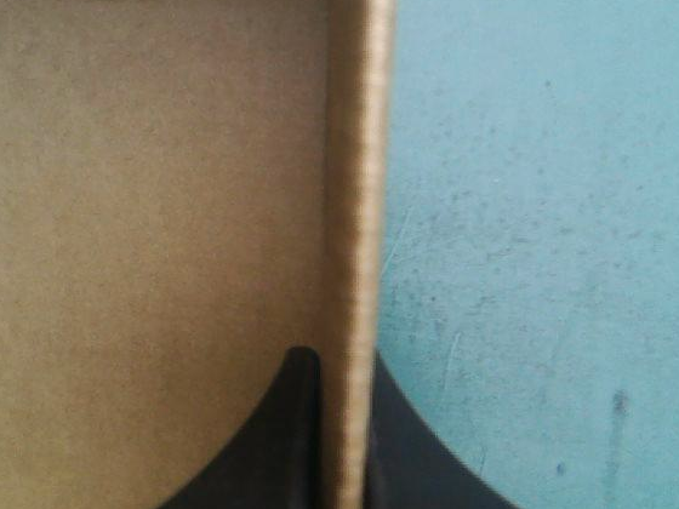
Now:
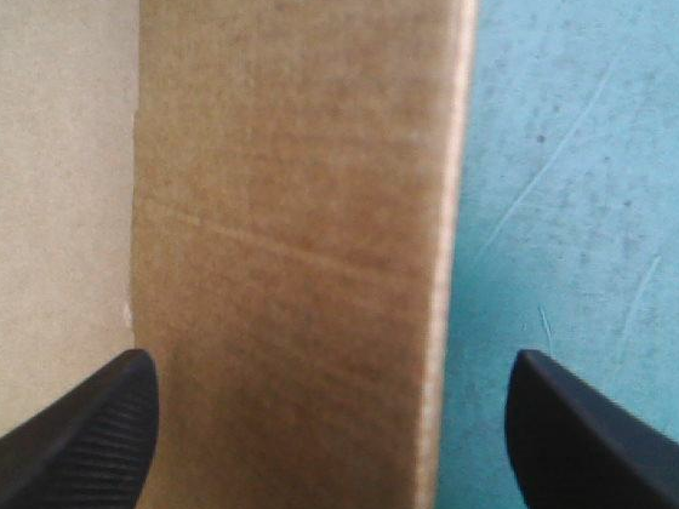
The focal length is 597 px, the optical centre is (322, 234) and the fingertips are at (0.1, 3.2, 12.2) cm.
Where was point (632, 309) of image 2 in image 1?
[448, 371]
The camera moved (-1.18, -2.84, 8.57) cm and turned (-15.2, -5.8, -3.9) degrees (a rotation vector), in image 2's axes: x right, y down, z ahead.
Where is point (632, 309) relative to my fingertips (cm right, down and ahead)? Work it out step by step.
Same point in image 1: (448, 371)
Lens distortion: small
With the camera's turn undone = (448, 371) rotated by (15.2, 5.8, 3.9) degrees = (504, 222)
Parallax in x = 504 - 632 = -128 px
Pixels from centre = 504 - 322 = 182 px
Depth = (focal length * move right - pixels from centre * move ahead) / parallax = (597 * (-1.18) - 182 * 8.57) / (-128) = (-704.46 - 1559.74) / (-128) = -2264.2 / (-128) = 17.7 cm
Right of the camera = (x - centre x) * depth / focal length = (632 - 322) * 17.7 / 597 = 9.2 cm
Down from the camera = (y - centre y) * depth / focal length = (309 - 234) * 17.7 / 597 = 2.2 cm
From the fingertips = (right, down, depth) - fingertips = (9.2, 2.2, 17.7) - (0.1, 3.2, 12.2) = (9.1, -1.0, 5.5) cm
Between the fingers? no
